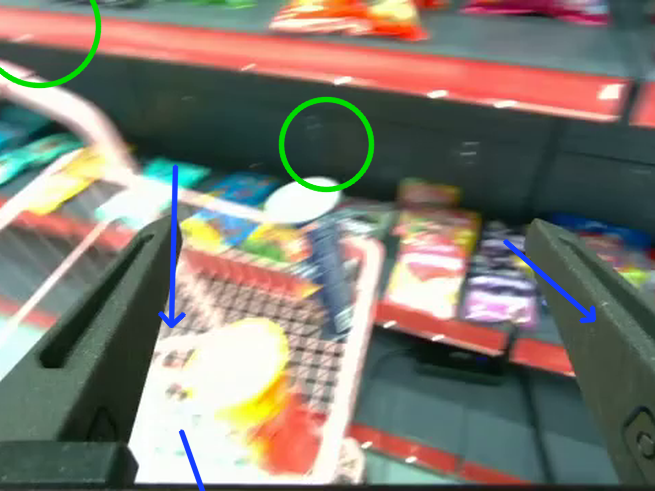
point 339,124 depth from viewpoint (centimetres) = 90.1
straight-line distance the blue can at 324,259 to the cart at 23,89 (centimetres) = 46.3
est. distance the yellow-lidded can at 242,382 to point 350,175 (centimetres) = 70.9
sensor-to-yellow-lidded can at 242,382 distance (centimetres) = 31.8
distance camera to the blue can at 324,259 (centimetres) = 48.5
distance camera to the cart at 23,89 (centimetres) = 58.0
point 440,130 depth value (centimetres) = 84.1
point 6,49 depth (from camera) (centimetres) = 104.0
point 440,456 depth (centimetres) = 96.5
